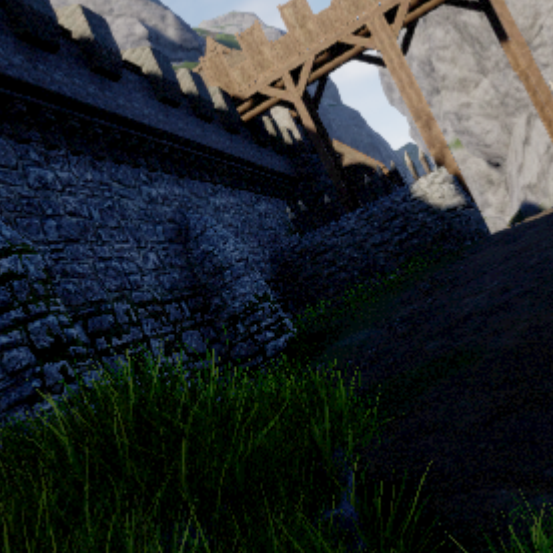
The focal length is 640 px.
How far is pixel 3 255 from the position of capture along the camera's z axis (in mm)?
9479

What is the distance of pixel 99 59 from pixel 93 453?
51.3 ft

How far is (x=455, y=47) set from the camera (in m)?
63.1

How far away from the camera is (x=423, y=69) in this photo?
80761 millimetres

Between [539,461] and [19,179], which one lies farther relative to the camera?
[19,179]

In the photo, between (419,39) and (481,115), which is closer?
(481,115)

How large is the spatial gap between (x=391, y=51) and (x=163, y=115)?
10.2m

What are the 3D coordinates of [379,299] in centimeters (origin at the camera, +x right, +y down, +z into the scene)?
(300, 74, 1980)

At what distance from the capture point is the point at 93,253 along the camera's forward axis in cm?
1421

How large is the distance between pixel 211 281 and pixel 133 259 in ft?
11.3

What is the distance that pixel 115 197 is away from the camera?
16386 mm

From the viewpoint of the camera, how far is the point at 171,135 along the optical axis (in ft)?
67.9

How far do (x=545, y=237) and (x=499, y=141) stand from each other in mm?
48794

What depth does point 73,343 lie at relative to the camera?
974 cm

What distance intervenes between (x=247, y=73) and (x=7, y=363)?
843 inches

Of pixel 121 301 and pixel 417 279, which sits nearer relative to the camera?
pixel 121 301

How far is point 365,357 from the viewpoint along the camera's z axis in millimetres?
12897

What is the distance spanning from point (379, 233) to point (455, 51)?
44384 mm

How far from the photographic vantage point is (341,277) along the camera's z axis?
2596cm

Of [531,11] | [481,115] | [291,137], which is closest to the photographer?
[291,137]

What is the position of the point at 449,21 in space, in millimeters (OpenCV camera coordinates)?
(15485, -23335, 62100)

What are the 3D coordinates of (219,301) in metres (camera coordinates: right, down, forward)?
(-1.76, 0.76, 18.67)

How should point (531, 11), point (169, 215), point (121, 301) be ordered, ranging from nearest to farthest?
1. point (121, 301)
2. point (169, 215)
3. point (531, 11)
